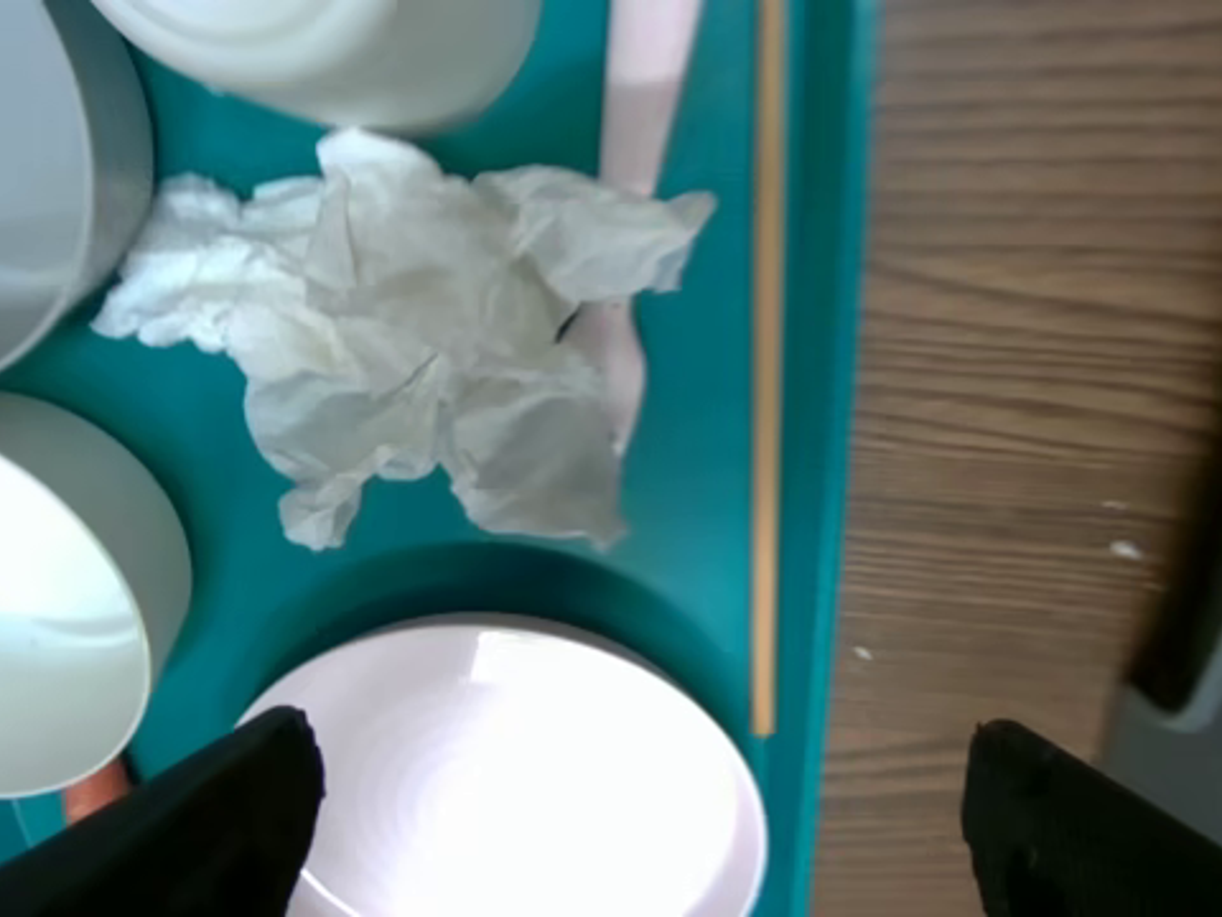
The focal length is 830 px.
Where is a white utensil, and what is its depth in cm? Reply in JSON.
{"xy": [627, 105], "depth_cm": 20.0}
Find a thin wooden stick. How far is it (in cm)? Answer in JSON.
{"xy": [775, 258], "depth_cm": 21.6}
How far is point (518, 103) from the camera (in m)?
0.20
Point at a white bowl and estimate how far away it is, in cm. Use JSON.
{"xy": [6, 533], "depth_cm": 25.0}
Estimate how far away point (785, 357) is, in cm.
22.7
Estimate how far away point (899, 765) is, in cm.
29.5
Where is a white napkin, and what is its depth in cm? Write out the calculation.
Location: (383, 284)
Edge pixels: (107, 298), (600, 388)
Apparent size = √((600 − 107)² + (388 − 298)²) = 501 px
True size ≈ 12.4 cm
Depth = focal length × true size ÷ apparent size = 830 × 12.4 ÷ 501 = 20.5 cm
